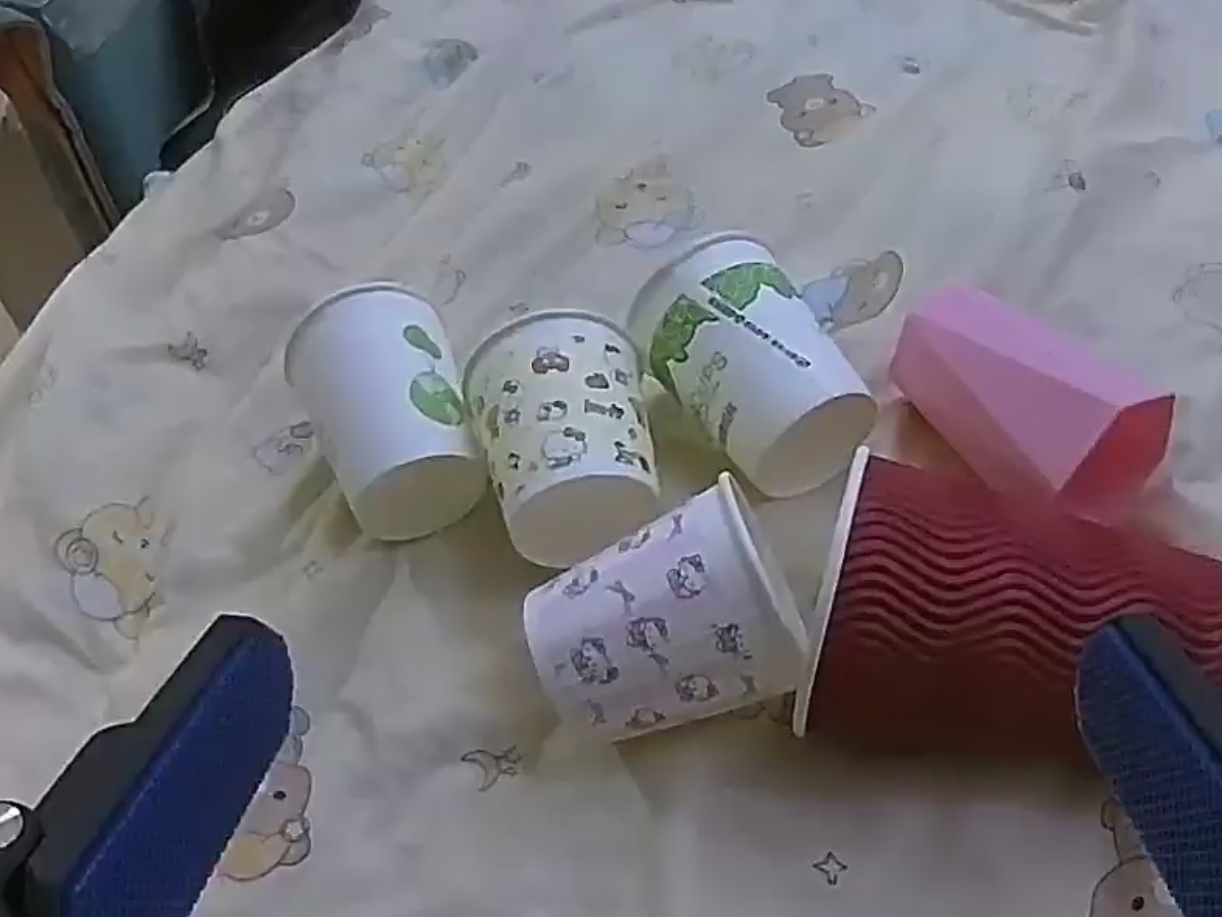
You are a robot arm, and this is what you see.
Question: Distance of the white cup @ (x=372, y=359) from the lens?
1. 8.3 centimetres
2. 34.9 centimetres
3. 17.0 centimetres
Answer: 2

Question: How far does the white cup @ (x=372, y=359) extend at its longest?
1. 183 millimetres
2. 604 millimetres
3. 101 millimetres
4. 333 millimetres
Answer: 3

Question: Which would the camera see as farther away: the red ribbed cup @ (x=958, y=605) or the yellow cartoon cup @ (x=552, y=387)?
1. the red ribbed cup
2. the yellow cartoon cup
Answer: 2

